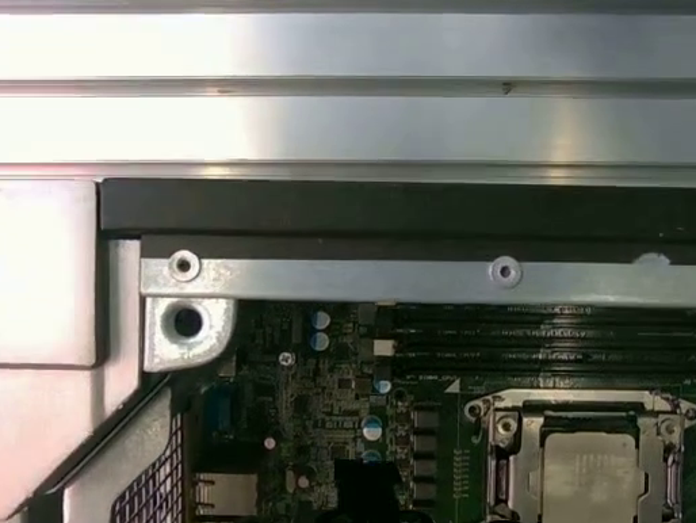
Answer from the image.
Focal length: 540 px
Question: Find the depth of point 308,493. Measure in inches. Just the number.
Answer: 9.2

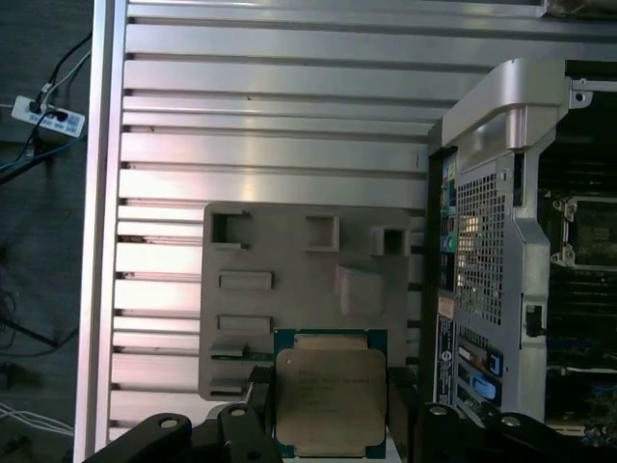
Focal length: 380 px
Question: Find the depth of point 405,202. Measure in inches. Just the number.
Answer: 16.1

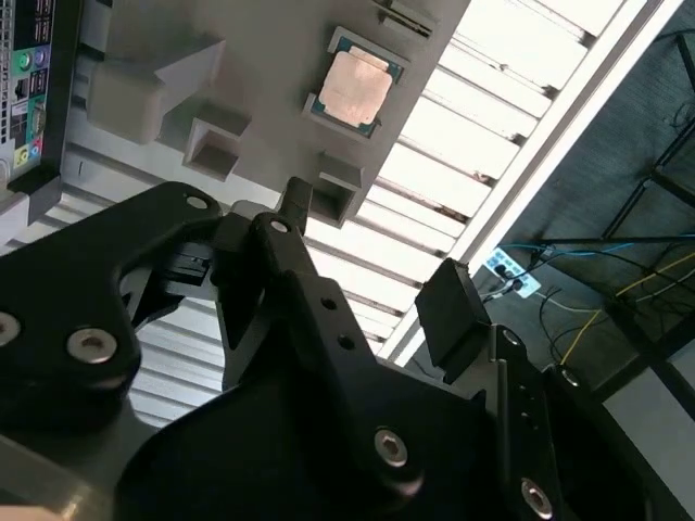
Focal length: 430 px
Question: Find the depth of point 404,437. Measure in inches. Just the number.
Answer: 2.6

